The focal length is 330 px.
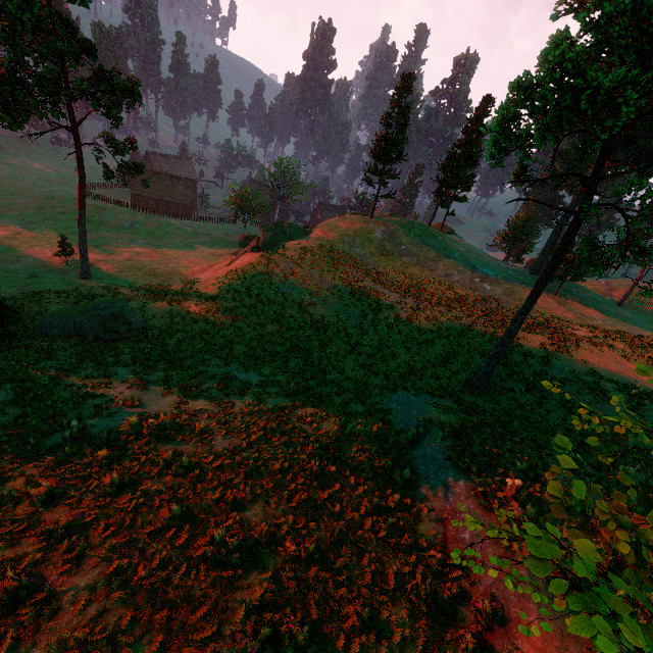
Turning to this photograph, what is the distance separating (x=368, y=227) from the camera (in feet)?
141

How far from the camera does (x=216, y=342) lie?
24016 millimetres

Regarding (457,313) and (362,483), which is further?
(457,313)

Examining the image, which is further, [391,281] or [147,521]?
[391,281]

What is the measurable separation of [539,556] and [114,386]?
1845 centimetres

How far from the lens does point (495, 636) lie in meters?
6.72

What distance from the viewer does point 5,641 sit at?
5.38 meters

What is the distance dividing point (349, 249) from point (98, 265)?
30.8 metres

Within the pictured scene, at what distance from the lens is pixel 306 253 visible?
34.5 m

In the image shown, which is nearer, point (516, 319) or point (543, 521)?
point (543, 521)

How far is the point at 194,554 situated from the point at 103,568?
173 centimetres

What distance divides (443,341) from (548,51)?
16.0 m

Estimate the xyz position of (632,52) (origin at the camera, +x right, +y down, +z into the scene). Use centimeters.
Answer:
(1029, -922, 1099)

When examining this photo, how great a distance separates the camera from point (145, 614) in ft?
19.3

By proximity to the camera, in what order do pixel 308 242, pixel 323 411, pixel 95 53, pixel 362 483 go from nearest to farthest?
pixel 362 483, pixel 323 411, pixel 95 53, pixel 308 242

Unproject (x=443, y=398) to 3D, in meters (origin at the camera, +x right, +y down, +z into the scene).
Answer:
(6.37, 3.92, 17.80)

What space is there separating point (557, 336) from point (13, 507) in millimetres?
32321

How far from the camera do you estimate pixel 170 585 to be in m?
6.48

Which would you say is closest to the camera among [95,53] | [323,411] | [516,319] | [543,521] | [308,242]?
[543,521]

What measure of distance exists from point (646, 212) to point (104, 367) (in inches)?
1026

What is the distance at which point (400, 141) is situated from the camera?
40.1 metres

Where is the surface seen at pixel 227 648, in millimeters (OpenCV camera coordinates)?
(-1679, 5434, 5512)

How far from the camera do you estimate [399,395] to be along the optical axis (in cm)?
1797
